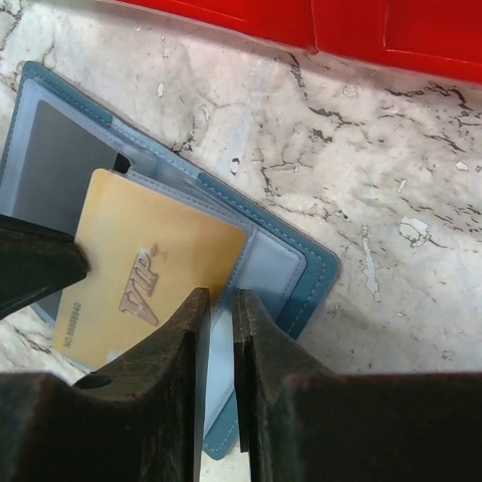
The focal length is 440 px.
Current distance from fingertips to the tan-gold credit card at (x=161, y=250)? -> 2.8 centimetres
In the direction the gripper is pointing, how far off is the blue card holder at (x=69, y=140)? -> 6.6 centimetres
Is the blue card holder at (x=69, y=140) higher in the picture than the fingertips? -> yes
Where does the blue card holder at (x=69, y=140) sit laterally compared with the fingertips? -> 6.4 centimetres left
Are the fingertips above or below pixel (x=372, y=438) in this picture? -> above
